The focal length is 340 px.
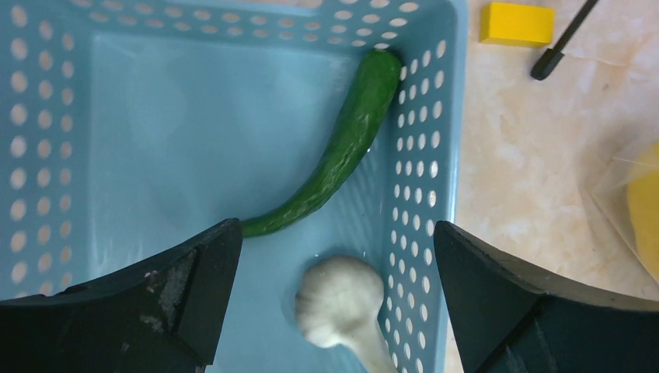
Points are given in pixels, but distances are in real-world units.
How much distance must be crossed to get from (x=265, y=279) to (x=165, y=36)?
0.554 ft

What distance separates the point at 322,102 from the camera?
22.6 centimetres

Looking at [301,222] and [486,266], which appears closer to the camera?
[486,266]

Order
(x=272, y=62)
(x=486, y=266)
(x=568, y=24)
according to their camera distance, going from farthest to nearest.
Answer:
1. (x=568, y=24)
2. (x=272, y=62)
3. (x=486, y=266)

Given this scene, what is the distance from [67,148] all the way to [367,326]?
0.680 ft

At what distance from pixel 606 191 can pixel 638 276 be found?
0.265ft

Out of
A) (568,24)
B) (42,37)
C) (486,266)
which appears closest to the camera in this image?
(486,266)

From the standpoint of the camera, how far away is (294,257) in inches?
9.07

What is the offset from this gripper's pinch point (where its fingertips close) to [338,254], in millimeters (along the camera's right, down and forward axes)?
(2, 27, 81)

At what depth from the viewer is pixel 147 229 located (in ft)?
0.708

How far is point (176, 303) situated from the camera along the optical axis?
92 millimetres

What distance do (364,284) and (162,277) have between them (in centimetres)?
15.3

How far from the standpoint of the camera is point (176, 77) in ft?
0.697

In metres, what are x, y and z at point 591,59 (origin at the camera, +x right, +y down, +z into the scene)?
(0.200, -0.099, 0.259)

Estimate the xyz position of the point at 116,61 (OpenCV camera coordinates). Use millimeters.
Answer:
(-136, -78, 207)

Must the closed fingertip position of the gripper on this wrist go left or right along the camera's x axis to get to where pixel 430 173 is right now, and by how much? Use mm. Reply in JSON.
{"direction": "right", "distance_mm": 49}

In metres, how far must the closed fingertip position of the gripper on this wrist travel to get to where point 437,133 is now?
0.071

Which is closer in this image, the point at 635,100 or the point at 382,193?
the point at 382,193

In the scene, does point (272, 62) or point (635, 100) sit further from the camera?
point (635, 100)

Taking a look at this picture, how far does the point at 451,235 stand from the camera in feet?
0.416

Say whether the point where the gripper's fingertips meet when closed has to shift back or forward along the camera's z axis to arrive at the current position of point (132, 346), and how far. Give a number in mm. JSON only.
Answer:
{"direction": "back", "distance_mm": 77}

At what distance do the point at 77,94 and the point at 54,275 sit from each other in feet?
0.340

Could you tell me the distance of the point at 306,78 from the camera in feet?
0.733

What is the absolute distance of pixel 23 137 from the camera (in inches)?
6.29

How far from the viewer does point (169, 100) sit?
21.3 centimetres

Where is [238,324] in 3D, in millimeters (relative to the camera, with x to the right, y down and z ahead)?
(-66, 94, 227)

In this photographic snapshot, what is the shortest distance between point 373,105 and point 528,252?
17.4cm
